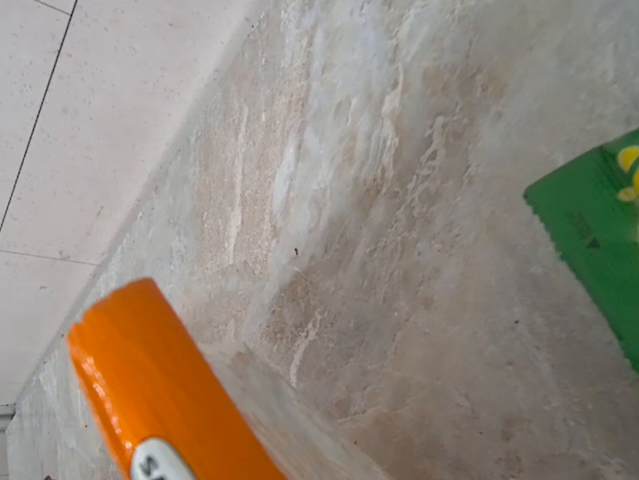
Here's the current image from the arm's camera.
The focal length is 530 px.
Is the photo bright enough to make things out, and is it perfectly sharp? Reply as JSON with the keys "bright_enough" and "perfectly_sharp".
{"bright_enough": true, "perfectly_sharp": false}
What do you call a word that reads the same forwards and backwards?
It is called a palindrome.
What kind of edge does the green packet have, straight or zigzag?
The edge of the green packet facing the middle of the picture is zigzag, like small teeth.
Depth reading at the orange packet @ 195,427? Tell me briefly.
In camera coordinates, the orange packet @ 195,427 has a depth of 0.078 m.
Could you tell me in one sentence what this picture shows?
A glossy orange object and part of a green packet are seen from above on a beige and grey marbled surface, with pale tiles in one corner.
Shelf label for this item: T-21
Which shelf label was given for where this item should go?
Shelf T-21
